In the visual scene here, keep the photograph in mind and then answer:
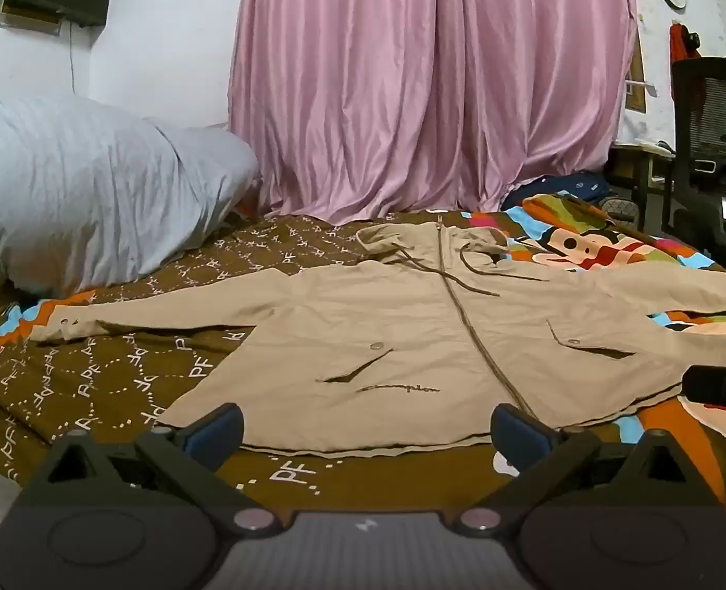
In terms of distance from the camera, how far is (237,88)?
1.358 meters

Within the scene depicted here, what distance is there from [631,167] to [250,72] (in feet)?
5.185

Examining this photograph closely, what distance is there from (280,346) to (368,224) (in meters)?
0.727

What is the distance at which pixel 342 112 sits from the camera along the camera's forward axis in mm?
1224

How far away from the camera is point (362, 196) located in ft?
4.011

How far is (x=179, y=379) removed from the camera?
0.390 metres

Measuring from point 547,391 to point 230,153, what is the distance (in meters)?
1.112

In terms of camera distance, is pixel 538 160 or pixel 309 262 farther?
pixel 538 160

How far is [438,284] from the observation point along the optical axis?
2.150 feet

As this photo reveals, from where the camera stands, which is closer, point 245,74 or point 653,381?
point 653,381

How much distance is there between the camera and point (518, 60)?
1.288 m

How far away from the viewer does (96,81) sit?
1.366 m

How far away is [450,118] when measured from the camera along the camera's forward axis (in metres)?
1.354

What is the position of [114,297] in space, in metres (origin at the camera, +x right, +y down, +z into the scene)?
(-0.508, -0.002, 0.673)

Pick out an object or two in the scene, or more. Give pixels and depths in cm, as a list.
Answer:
- beige zip-up hooded jacket (405, 327): 50.6 cm
- big grey pillow (83, 187): 63.4 cm

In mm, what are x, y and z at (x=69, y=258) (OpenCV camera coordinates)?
(-621, -86, 644)

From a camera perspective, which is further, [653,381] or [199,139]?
[199,139]

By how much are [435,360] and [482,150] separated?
1284mm
